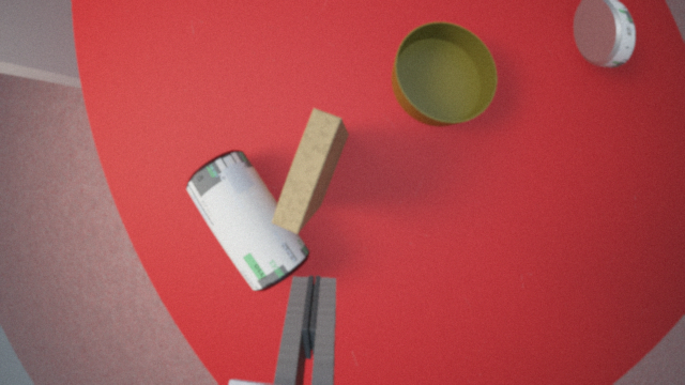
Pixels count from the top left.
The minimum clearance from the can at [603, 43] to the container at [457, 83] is 15.0 centimetres.
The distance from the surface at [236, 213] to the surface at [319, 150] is 10.6 centimetres.
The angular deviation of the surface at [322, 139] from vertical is 90°.
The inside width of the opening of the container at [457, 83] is 9.2 centimetres.
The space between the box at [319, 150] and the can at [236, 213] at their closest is 1.8 centimetres.
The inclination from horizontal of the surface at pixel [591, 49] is 90°.
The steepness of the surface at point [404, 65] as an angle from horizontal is 0°.
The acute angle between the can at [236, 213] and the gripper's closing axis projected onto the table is 56°.
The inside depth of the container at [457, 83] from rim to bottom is 3.7 centimetres.
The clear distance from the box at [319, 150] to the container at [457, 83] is 5.7 centimetres.
